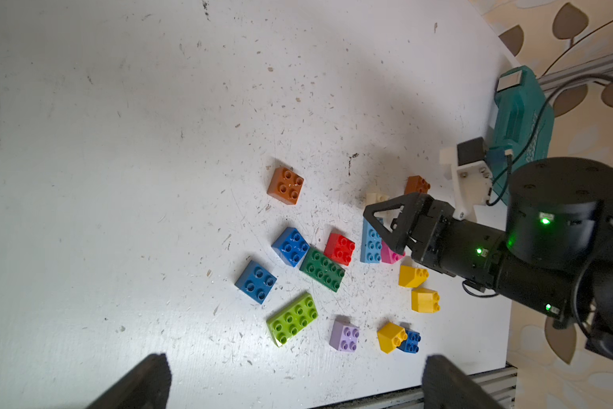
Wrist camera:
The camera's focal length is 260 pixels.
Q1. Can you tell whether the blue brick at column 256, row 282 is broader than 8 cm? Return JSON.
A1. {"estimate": false}

